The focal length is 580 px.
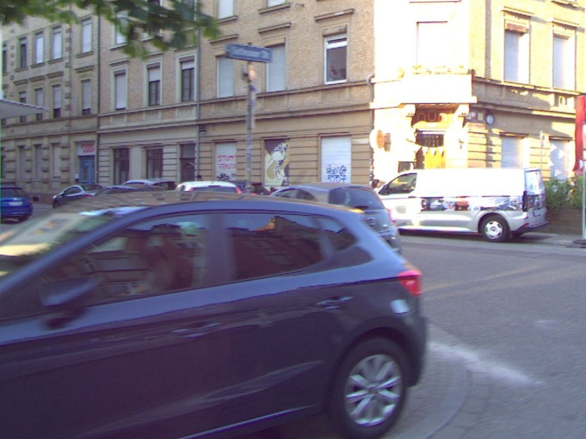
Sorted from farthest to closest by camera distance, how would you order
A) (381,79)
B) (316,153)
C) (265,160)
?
(265,160), (316,153), (381,79)

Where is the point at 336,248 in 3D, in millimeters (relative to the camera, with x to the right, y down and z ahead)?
(265, 169, 3642)

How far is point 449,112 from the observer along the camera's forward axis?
20931 mm

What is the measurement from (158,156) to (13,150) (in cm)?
1469

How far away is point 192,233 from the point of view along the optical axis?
3.18 metres

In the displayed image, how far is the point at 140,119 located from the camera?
2986 centimetres

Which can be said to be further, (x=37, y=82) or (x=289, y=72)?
(x=37, y=82)

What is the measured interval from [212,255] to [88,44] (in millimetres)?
33509

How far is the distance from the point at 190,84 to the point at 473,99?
13430mm

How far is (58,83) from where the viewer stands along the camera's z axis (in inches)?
1368

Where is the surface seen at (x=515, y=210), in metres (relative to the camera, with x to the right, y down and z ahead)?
(5.73, -0.25, 15.17)

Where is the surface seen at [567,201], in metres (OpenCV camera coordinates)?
(8.27, -0.52, 17.75)

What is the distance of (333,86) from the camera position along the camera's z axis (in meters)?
22.7

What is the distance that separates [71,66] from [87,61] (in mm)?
2027

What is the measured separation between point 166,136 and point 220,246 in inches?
1050

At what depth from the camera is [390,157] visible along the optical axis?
2118 cm

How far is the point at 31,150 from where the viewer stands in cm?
3730

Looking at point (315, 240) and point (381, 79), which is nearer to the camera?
point (315, 240)

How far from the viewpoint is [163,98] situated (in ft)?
94.9

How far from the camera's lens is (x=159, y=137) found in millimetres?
29195

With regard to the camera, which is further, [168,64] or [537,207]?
[168,64]

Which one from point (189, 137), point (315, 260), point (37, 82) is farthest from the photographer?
point (37, 82)

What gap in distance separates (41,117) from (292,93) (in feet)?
65.8
